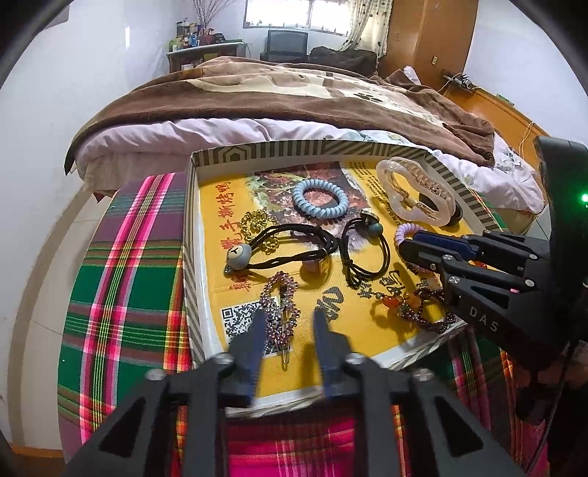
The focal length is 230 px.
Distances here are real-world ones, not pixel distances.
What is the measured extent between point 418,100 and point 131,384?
5.888 ft

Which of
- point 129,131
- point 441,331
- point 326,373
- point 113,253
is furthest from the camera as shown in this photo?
point 129,131

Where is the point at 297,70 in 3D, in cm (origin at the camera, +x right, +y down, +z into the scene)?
(3.6, -114.3, 103.9)

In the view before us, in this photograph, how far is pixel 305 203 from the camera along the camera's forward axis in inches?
7.71

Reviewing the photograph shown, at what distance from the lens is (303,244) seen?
0.180 metres

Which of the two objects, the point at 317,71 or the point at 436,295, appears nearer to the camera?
the point at 436,295

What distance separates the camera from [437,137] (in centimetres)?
63.4

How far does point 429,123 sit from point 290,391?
1.101 m

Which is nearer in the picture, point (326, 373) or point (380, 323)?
point (326, 373)

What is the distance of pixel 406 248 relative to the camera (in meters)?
0.165

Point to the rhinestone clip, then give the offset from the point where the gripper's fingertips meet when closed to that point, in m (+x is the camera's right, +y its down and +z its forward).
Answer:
(281,305), offset (-0.007, -0.003, 0.018)

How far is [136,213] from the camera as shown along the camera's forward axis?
19.0 centimetres

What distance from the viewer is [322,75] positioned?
3.799ft

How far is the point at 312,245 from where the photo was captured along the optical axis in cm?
18.0

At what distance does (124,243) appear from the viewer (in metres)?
0.168

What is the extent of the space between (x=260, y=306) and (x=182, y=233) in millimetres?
98

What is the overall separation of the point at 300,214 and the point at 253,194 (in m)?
0.052

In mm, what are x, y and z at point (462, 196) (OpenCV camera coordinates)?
(233, -83, 236)

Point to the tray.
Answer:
[191, 235]
